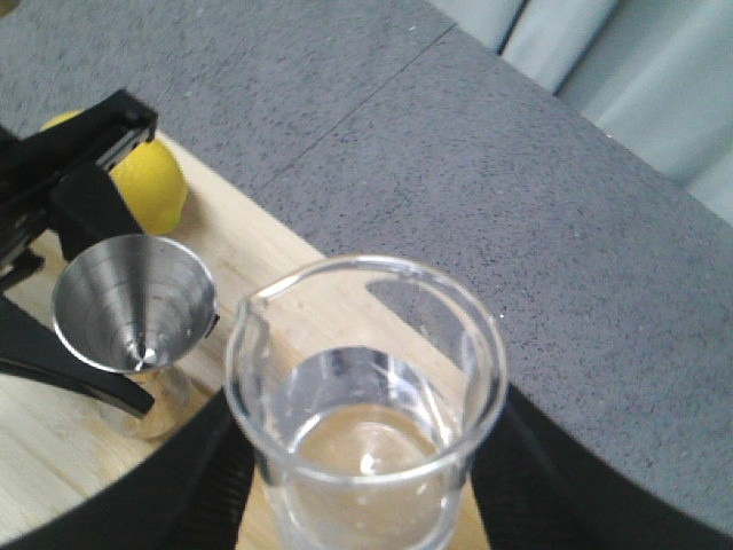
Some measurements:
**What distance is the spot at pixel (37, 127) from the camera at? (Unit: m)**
I'd say 0.370 m.

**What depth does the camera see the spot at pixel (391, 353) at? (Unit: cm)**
13.5 cm or so.

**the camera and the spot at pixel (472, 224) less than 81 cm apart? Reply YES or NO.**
YES

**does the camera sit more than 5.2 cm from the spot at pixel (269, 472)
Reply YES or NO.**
YES

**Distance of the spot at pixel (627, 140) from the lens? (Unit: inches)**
The depth is 21.2 in.

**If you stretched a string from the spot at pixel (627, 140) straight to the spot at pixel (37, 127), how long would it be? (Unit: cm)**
Around 49.4 cm, point to point.

